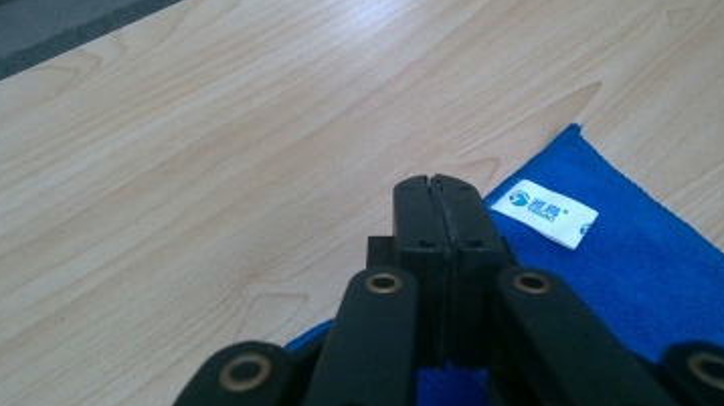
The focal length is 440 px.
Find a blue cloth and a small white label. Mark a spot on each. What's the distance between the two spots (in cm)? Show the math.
Blue cloth: pixel (670, 293), depth ≈ 16.1 cm
Small white label: pixel (543, 209), depth ≈ 17.6 cm
Offset in the image plane ≈ 5.2 cm
Depth offset = 17.6 - 16.1 = 1.5 cm
Straight-line distance = √(offset in the image plane² + depth offset²) = √(5.2² + 1.5²) = 5.4 cm
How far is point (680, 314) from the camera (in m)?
0.157
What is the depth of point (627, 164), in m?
0.192
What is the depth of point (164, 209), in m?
0.183
